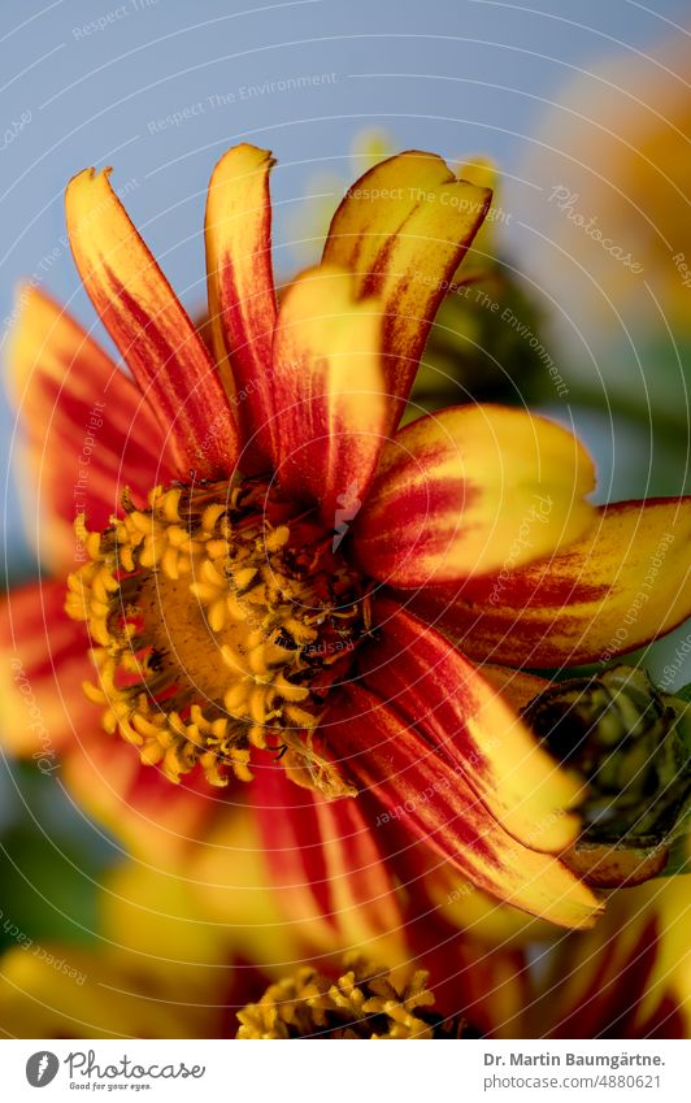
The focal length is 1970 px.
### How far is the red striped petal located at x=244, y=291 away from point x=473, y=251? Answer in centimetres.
Approximately 1.2 centimetres.

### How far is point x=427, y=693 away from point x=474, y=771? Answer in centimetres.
Approximately 0.4 centimetres.

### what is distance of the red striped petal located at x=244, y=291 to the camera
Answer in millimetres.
Approximately 98 millimetres.

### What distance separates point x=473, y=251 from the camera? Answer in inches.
Approximately 3.8 inches.

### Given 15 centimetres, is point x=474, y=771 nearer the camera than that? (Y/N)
Y.

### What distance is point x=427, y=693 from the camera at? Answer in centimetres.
Approximately 9.7 centimetres.

